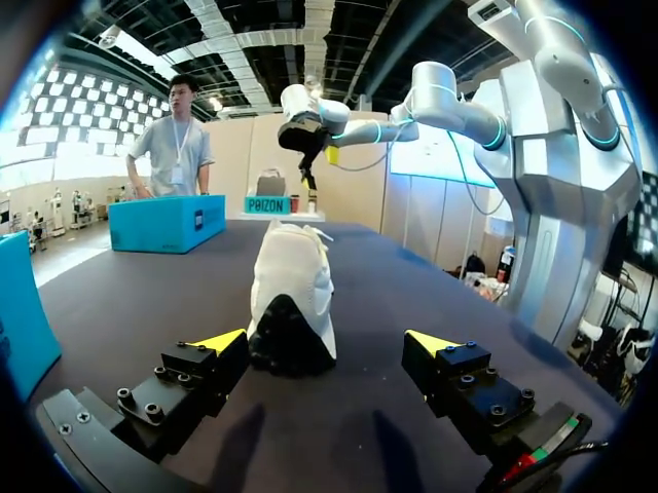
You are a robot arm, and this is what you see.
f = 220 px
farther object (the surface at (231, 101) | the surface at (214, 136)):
the surface at (231, 101)
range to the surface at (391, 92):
4.44 m
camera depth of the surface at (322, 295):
0.17 m
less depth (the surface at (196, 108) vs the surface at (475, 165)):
the surface at (475, 165)
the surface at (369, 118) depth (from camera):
2.05 m
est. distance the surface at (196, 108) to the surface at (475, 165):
7.61 m
